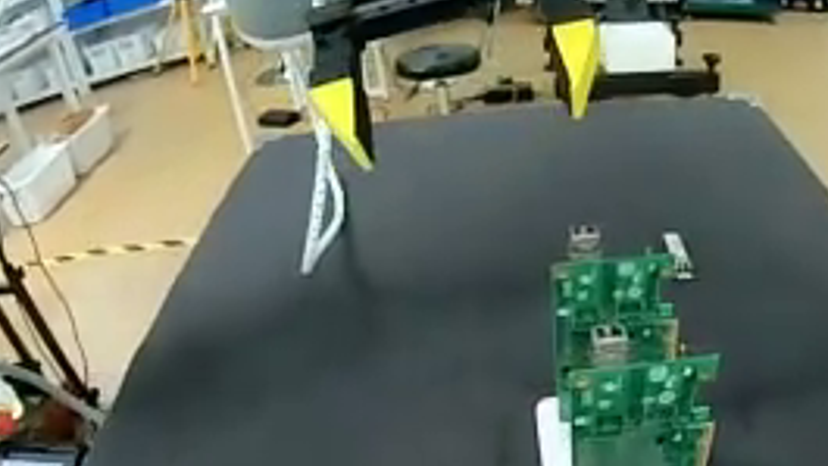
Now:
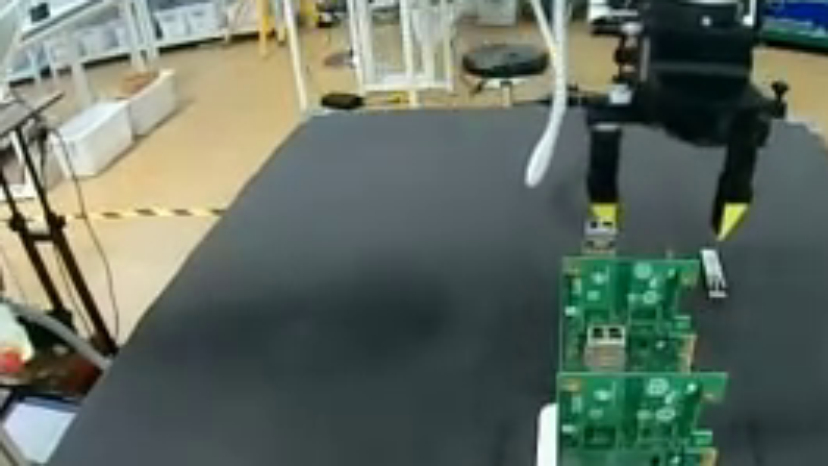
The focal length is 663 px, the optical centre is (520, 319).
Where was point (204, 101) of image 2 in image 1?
[141, 133]
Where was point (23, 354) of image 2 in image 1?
[13, 413]
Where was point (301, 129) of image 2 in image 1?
[256, 156]
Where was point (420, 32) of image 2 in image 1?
hidden
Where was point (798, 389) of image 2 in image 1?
[772, 355]
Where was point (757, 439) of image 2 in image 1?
[745, 407]
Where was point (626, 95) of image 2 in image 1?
moved
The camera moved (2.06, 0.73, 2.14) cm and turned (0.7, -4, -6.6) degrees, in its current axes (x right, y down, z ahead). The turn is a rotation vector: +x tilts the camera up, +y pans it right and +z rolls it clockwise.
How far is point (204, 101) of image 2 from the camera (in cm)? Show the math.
Match in image 1: (141, 133)
Lens distortion: too large to triangulate
Estimated depth ≈ 302.8 cm
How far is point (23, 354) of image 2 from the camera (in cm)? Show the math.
Match in image 1: (13, 413)
Lens distortion: too large to triangulate
Estimated depth ≈ 54.5 cm
